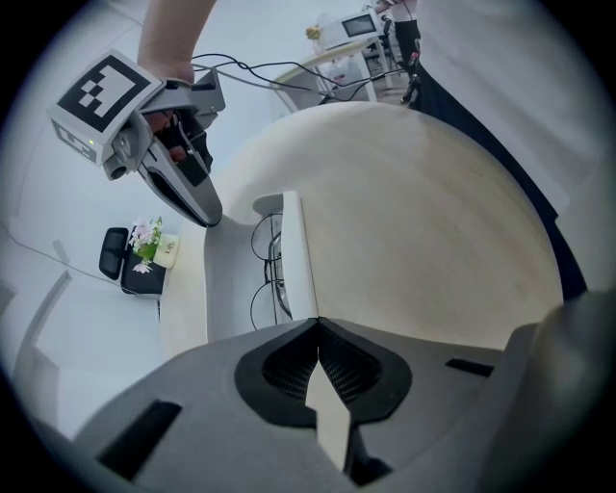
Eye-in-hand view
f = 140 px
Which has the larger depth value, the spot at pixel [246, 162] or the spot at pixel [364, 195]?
That's the spot at pixel [246, 162].
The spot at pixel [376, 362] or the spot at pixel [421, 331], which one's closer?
That would be the spot at pixel [376, 362].
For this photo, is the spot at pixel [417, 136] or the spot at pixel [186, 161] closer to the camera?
The nearer one is the spot at pixel [186, 161].
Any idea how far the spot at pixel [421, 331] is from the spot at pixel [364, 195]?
About 12.3 centimeters, straight-line.
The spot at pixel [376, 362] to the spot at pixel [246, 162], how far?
About 41.1 centimeters, straight-line.
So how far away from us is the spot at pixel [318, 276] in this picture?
Roughly 12.9 centimeters from the viewpoint.
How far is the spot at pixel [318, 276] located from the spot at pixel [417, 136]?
Close to 19.2 centimeters.
